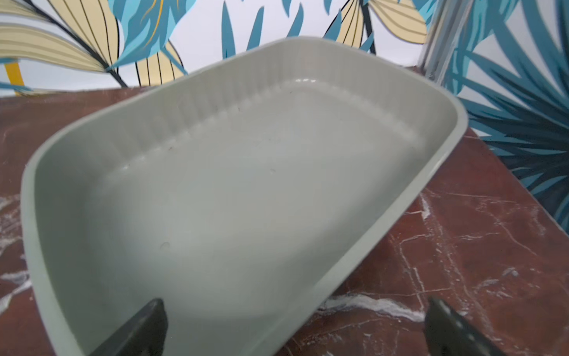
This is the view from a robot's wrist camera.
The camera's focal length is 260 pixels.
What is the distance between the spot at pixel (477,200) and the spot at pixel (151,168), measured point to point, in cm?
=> around 33.5 cm
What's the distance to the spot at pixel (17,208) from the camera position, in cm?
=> around 26.7 cm
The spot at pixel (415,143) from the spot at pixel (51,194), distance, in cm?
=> around 34.6 cm
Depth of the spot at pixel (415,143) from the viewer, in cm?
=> around 29.3 cm
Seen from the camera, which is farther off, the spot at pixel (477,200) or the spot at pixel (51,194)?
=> the spot at pixel (477,200)
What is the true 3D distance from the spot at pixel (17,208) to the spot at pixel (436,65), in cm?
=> around 58.7 cm
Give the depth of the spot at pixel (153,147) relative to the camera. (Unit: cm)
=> around 29.1 cm
